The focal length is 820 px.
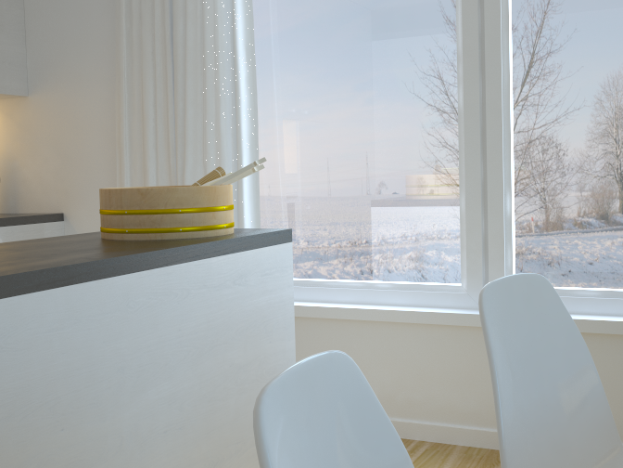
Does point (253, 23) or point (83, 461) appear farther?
point (253, 23)

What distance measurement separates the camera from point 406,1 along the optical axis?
11.1 ft

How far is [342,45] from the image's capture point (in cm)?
353

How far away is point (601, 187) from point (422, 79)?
0.83 metres

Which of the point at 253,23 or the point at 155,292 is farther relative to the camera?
the point at 253,23

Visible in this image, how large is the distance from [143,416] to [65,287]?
386 millimetres

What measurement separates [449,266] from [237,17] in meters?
1.40

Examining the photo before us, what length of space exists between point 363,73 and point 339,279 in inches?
35.4

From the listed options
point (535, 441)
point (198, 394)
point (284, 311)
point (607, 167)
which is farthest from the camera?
point (607, 167)

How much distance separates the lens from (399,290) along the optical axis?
3492 millimetres

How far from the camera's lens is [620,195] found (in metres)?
3.11

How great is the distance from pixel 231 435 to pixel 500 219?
5.23 ft

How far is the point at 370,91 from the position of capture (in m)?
3.49

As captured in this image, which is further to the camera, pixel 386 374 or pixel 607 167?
pixel 386 374

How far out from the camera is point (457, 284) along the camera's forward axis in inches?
134

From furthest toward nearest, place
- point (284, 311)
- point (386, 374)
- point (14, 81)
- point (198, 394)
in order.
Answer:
point (14, 81), point (386, 374), point (284, 311), point (198, 394)

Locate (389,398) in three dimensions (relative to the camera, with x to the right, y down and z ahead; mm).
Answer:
(328, 690, 3466)

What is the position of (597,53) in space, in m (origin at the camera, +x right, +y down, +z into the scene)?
(1.08, -0.68, 3.10)

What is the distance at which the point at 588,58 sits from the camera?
312 cm

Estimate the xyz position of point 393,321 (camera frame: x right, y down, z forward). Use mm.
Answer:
(336, 359, 3380)

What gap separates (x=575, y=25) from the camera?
3126 millimetres

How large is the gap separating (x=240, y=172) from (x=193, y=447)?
75 cm

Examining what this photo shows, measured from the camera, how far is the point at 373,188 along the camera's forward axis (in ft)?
11.6
